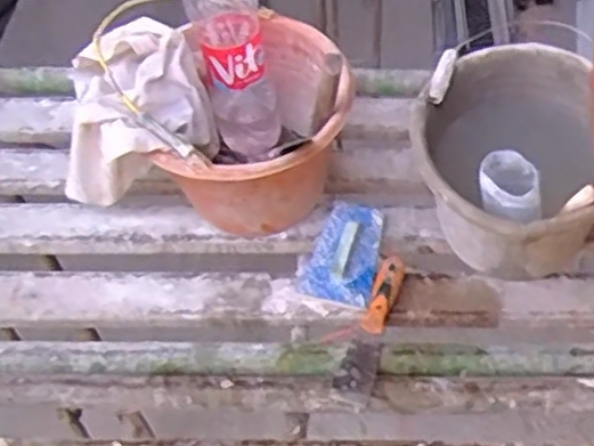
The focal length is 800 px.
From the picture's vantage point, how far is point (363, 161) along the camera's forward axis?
1.153 metres

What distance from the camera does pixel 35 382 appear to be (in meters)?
1.013

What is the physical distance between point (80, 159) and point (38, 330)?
0.758 feet

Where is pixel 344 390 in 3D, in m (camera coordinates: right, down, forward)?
(0.058, 0.196, 0.961)

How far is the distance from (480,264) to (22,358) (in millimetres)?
570

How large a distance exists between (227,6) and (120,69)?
153 millimetres

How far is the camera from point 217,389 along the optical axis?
0.988m

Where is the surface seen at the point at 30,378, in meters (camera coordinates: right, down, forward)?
(-0.312, 0.181, 1.019)

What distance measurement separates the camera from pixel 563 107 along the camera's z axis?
3.386 feet

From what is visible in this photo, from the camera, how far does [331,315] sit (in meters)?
1.021

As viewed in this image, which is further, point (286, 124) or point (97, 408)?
point (286, 124)

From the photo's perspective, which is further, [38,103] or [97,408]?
[38,103]

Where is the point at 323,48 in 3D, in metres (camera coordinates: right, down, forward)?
(0.034, -0.222, 1.009)

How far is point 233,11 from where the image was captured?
102.8 cm

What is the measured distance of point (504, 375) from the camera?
96.3 cm

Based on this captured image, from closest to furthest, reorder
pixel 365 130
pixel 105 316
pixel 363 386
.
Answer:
pixel 363 386, pixel 105 316, pixel 365 130

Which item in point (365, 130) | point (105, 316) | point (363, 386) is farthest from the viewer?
point (365, 130)

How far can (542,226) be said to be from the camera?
84.4 centimetres

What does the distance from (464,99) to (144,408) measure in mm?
544

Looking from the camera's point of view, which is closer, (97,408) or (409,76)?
(97,408)

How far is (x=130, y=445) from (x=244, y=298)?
215mm

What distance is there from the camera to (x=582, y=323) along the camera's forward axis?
958 mm

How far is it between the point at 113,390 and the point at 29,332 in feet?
0.483
